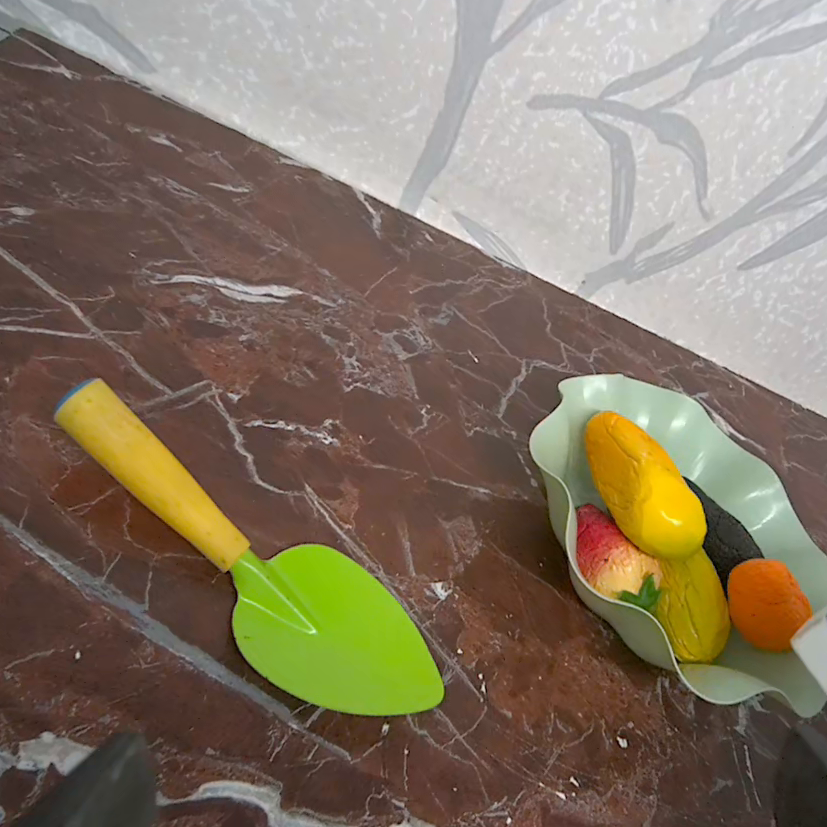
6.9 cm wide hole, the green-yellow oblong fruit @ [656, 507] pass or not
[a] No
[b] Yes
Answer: [b] Yes
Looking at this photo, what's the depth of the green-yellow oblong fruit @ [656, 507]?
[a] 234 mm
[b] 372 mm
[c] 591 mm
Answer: [b] 372 mm
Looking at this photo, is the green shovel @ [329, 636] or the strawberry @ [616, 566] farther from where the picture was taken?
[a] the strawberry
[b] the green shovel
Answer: [a] the strawberry
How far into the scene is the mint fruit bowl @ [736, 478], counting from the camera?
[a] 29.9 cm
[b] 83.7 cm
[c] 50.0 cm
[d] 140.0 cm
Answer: [c] 50.0 cm
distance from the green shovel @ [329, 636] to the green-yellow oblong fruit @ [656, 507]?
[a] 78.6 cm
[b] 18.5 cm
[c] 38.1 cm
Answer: [b] 18.5 cm
